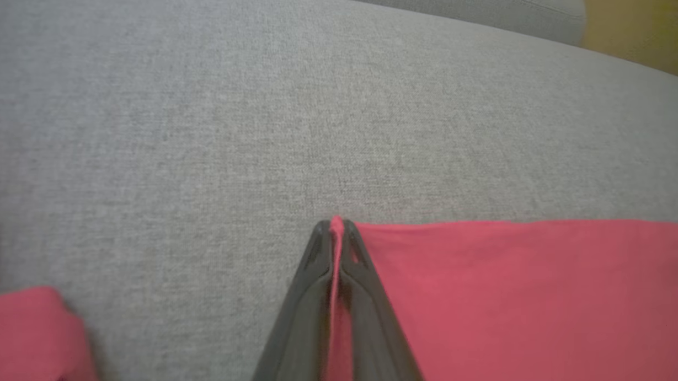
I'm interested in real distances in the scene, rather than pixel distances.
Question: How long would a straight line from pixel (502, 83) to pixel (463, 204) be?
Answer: 10.4 cm

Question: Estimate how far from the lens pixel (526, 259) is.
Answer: 11.2 cm

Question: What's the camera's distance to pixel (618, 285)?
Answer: 11.5 cm

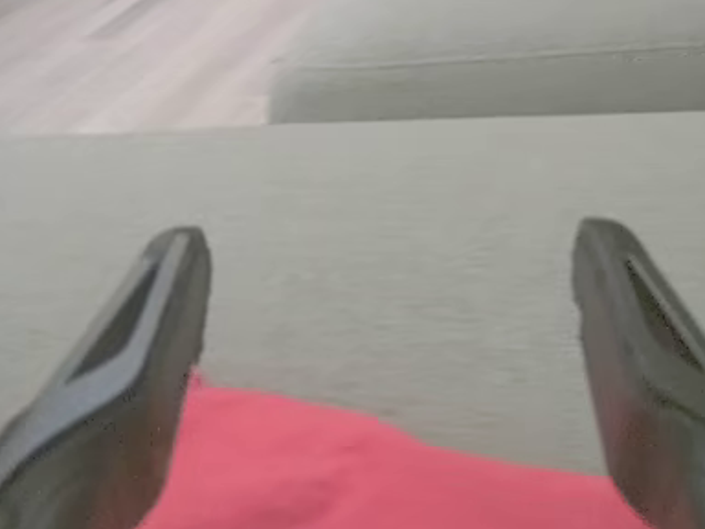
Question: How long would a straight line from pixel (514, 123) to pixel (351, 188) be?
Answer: 9.8 cm

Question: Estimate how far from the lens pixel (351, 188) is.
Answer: 41.9 cm

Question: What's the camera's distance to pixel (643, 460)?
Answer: 8.6 cm

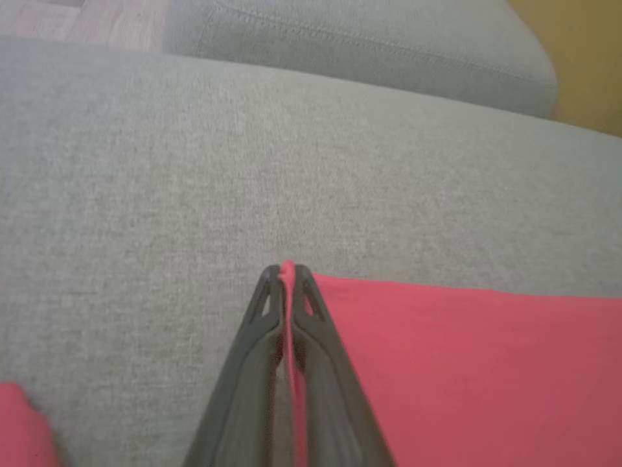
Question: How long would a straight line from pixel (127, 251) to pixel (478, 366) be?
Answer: 13.9 cm

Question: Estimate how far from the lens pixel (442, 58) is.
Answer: 39.9 cm

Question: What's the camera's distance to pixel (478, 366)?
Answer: 12.3 cm

